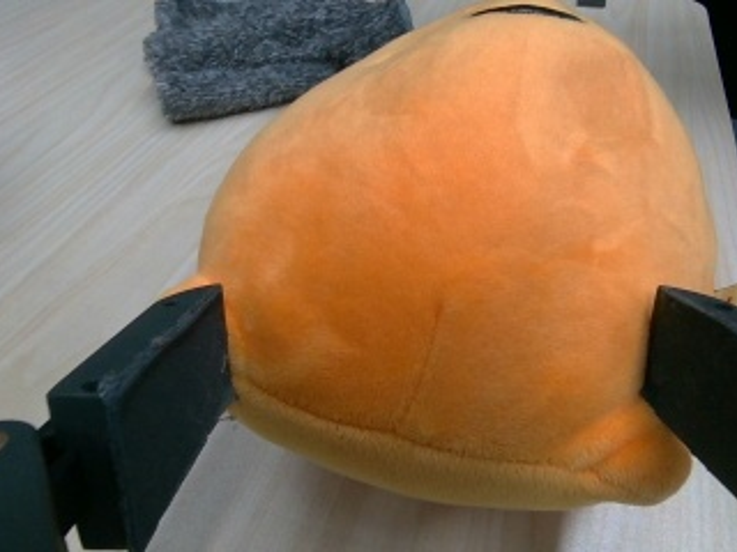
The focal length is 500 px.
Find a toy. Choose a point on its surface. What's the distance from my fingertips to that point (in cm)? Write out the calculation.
Where the fingertips would meet: pixel (434, 309), depth ≈ 11.4 cm
Toy: pixel (454, 251), depth ≈ 8.1 cm
Ahead = object depth − fingertip depth = 8.1 − 11.4 = -3.3 cm
Right of the fingertips ≈ 0.1 cm
Down from the fingertips ≈ -1.1 cm
Total distance = √(ahead² + right² + down²) = √((-3.3)² + 0.1² + (-1.1)²) = 3.5 cm
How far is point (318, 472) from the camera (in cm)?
15.0
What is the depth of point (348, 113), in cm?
8.9
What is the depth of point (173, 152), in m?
0.267
